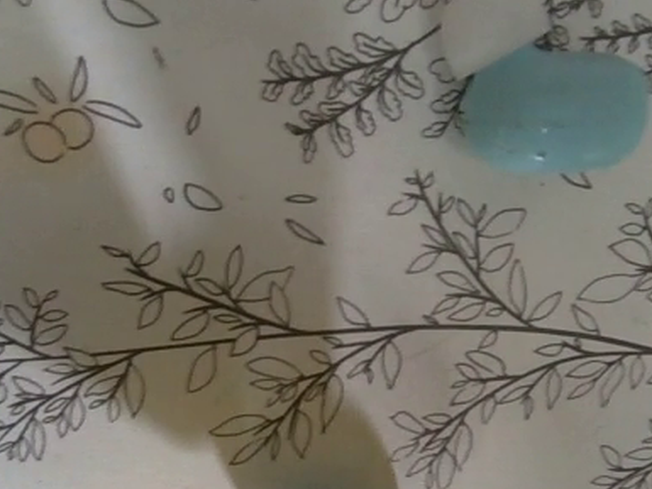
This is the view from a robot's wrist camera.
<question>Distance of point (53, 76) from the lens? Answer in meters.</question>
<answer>0.080 m</answer>
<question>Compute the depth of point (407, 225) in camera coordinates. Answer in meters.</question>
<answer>0.090 m</answer>
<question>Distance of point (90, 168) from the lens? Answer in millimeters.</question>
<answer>83 mm</answer>
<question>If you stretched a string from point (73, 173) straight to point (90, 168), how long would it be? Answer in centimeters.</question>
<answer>0.2 cm</answer>
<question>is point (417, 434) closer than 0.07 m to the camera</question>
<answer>no</answer>
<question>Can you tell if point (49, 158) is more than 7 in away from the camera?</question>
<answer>no</answer>
